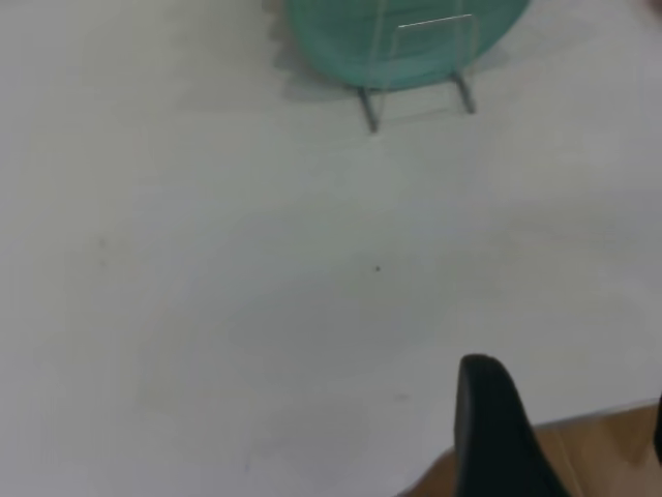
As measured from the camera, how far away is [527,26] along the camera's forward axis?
1.902ft

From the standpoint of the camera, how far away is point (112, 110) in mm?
556

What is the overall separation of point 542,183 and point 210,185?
0.26 metres

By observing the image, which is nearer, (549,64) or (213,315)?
(213,315)

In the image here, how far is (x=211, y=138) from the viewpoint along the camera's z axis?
537 millimetres

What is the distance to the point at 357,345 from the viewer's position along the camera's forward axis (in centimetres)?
44.6

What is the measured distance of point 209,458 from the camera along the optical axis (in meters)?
0.42

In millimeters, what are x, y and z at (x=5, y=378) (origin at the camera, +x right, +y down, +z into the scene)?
(-232, 86, 448)

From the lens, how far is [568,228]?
480mm

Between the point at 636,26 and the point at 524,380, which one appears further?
the point at 636,26

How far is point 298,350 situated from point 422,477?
118 mm

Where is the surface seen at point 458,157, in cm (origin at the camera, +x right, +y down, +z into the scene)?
(9.8, -8.0, 51.6)

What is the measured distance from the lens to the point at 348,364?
44.0cm

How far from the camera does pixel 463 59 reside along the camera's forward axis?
53.7 cm

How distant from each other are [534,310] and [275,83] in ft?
0.97

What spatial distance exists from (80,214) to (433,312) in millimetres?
288

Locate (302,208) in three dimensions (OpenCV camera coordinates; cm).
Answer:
(-2.8, -3.8, 50.1)

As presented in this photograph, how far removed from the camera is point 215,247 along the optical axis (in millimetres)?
488

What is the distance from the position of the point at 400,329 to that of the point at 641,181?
225mm

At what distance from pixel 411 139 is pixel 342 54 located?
89mm

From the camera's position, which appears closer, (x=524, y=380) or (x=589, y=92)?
(x=524, y=380)
